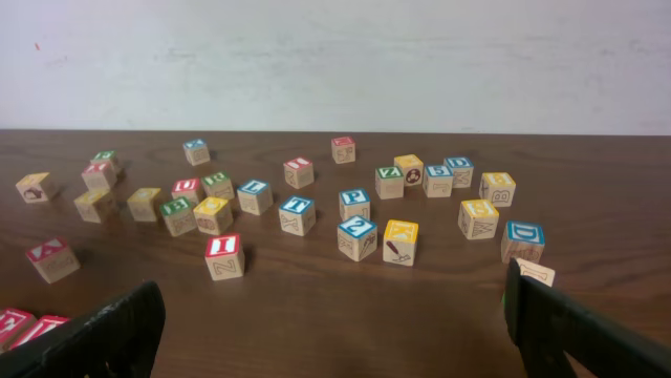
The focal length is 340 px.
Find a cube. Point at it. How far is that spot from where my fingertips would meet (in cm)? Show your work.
Where the fingertips would meet: at (331, 312), depth ≈ 9.5 cm
Cube: at (297, 209), depth ≈ 37.0 cm
Ahead = object depth - fingertip depth = 37.0 - 9.5 = 27.5 cm
Right of the fingertips ≈ -3.8 cm
Down from the fingertips ≈ -1.1 cm
Total distance = √(ahead² + right² + down²) = √(27.5² + (-3.8)² + (-1.1)²) = 27.8 cm
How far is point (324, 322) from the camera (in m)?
0.282
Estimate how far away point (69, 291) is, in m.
0.327
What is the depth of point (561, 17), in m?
0.496
